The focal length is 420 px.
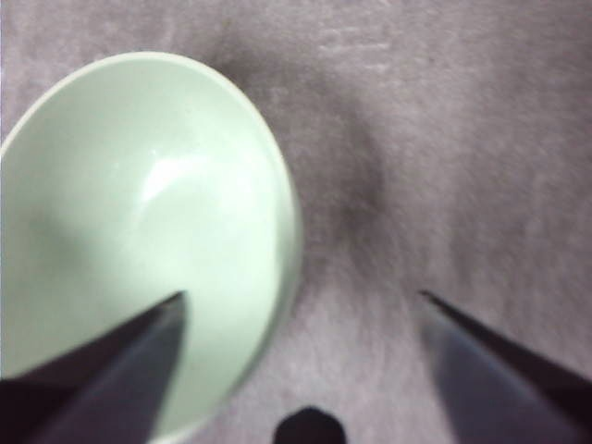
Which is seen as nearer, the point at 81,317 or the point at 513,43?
the point at 513,43

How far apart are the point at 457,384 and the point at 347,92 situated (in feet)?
0.42

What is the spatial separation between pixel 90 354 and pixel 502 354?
0.09 metres

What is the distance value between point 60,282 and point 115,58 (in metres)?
0.10

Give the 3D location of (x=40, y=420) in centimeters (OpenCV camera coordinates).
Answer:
(-4.2, 3.2, 6.6)

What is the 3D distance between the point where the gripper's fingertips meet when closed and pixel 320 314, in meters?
0.04

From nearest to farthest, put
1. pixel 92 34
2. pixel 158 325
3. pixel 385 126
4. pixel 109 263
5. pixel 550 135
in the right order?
1. pixel 158 325
2. pixel 550 135
3. pixel 385 126
4. pixel 109 263
5. pixel 92 34

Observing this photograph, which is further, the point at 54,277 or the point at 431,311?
the point at 54,277

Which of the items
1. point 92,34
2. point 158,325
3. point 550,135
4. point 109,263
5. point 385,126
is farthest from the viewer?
point 92,34

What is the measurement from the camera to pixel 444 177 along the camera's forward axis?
0.17m

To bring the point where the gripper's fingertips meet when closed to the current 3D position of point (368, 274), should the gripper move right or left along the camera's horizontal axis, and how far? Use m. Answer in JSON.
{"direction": "right", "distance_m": 0.027}

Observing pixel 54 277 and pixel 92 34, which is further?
pixel 92 34

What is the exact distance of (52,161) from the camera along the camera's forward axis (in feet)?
0.60

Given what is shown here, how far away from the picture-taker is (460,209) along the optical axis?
0.541ft

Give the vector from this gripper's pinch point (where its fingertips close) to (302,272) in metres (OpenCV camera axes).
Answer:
(0.000, -0.003, 0.048)

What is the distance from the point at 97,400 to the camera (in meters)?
0.08

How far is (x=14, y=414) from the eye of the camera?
6.1cm

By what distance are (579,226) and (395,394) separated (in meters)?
0.09

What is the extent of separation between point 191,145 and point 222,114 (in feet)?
0.14

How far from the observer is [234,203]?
0.644 feet

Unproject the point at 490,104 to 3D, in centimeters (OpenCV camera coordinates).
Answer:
(7.5, -4.6, 16.7)

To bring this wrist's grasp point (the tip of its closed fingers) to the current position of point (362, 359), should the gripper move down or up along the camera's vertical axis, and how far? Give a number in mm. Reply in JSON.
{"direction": "down", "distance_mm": 30}

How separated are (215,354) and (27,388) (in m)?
0.11

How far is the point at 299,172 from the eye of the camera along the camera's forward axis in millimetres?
189

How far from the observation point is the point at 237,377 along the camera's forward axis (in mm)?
136

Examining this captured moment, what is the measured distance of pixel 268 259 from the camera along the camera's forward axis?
0.604 ft

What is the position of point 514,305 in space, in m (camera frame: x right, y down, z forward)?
(0.078, 0.031, 0.154)
